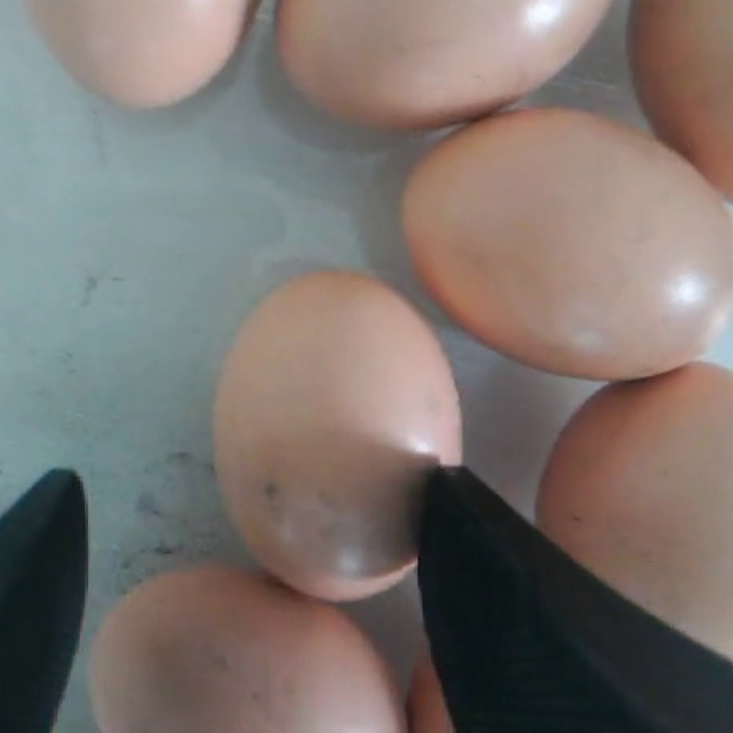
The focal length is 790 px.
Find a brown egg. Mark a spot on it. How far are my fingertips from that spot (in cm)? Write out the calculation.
Where the fingertips would meet: pixel (256, 524), depth ≈ 12.0 cm
Brown egg: pixel (573, 244), depth ≈ 12.3 cm
Ahead = object depth - fingertip depth = 12.3 - 12.0 = 0.3 cm
Right of the fingertips ≈ 4.9 cm
Down from the fingertips ≈ -4.3 cm
Straight-line distance = √(ahead² + right² + down²) = √(0.3² + 4.9² + (-4.3)²) = 6.5 cm
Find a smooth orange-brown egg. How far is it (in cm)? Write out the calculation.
Pixel: (388, 45)
Opposite edges: (279, 46), (581, 46)
Size in the image = 581 - 279 = 302 px
Real size ≈ 4.8 cm
Depth = focal length × real size / size in the image = 790 × 4.8 / 302 = 12.6 cm
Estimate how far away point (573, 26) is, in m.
0.121
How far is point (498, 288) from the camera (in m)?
0.128
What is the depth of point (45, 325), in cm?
16.2
